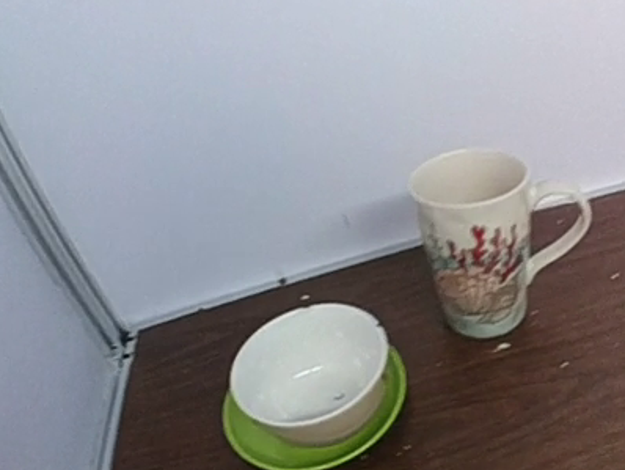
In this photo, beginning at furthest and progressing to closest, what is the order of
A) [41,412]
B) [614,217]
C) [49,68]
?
1. [614,217]
2. [49,68]
3. [41,412]

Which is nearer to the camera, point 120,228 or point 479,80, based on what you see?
point 479,80

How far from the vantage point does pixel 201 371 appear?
0.495m

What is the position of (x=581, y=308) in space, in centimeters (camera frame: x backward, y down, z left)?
(-41.5, 6.0, -23.4)

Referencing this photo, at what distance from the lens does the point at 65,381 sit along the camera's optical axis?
0.498 m

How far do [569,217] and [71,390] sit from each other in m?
0.566

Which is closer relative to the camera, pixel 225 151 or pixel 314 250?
pixel 225 151

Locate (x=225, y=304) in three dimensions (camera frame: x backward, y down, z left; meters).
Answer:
(-0.579, 0.075, 0.097)

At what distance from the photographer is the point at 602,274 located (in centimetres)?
44.4

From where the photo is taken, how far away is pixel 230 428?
0.395 metres

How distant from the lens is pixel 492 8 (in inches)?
18.64

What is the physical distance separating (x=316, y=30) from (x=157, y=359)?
0.365 m

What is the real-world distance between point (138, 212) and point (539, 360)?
42.5 centimetres

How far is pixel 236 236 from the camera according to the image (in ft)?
1.904

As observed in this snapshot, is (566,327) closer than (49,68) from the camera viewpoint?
Yes

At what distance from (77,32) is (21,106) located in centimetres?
9.8

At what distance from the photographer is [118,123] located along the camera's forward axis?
505 mm

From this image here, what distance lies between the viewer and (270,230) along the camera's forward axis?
1.901ft

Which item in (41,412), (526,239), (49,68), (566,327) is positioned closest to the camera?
(526,239)

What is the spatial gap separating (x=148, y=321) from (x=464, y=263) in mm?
401

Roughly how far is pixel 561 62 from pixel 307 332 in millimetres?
385

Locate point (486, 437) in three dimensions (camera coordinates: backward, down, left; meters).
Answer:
(-0.343, 0.143, -0.124)

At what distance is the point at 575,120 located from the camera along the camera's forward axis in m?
0.535
